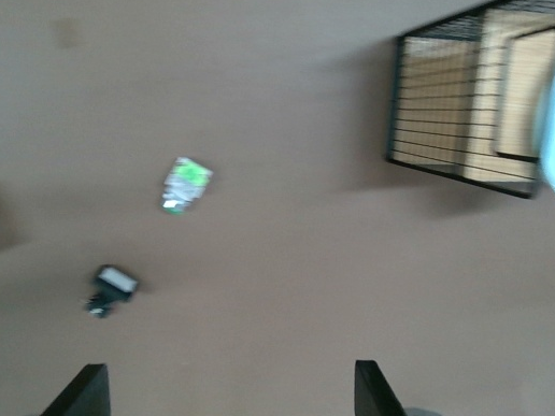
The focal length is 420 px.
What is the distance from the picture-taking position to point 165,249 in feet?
1.704

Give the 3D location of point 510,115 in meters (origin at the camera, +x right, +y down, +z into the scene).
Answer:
(0.218, -0.086, 0.398)

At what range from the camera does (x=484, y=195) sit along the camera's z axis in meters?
0.596

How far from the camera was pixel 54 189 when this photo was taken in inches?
18.75

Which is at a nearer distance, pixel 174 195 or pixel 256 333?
pixel 174 195

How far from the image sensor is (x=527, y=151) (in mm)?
409

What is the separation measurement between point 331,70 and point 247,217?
8.22 inches

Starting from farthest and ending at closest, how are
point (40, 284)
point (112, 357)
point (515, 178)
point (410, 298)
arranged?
point (410, 298) → point (112, 357) → point (40, 284) → point (515, 178)

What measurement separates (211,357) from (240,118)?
1.061 ft

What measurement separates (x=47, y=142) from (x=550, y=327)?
0.776 m

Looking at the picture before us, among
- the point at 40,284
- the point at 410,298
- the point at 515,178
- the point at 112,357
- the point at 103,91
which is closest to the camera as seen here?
the point at 515,178

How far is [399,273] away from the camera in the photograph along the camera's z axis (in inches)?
23.49

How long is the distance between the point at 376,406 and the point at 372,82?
46.8cm

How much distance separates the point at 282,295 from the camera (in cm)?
56.7

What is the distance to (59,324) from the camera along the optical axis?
1.684 feet

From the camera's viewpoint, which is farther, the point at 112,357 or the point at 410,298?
the point at 410,298

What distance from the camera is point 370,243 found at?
57.6 cm

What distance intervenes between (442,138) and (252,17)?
258 mm

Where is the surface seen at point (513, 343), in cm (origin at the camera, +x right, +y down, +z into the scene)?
(37.4, 21.5, 66.9)

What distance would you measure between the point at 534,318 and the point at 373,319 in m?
0.272

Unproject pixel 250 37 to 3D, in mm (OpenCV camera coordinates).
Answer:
(-32, -198, 484)

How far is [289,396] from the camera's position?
1.993 ft

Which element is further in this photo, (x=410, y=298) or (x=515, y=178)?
(x=410, y=298)
